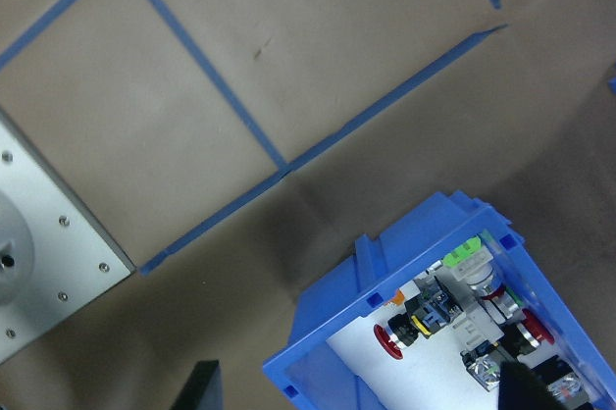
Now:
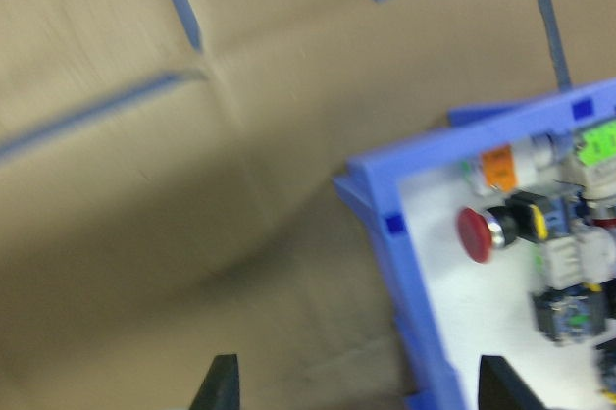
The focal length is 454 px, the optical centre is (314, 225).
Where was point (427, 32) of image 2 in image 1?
out of view
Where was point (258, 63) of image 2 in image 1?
out of view
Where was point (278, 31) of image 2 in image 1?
out of view
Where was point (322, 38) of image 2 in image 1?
out of view
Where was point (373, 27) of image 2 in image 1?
out of view
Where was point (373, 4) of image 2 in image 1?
out of view
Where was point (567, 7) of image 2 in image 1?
out of view
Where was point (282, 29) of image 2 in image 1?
out of view
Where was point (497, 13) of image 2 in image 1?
out of view
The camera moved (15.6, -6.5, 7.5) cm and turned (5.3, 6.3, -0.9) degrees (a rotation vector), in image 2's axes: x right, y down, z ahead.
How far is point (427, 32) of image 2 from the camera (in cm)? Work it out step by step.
In image 1: out of view, so can't triangulate
Depth by eye: about 31.5 cm
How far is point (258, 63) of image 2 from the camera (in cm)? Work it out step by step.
In image 1: out of view, so can't triangulate
Depth by eye: about 31.4 cm
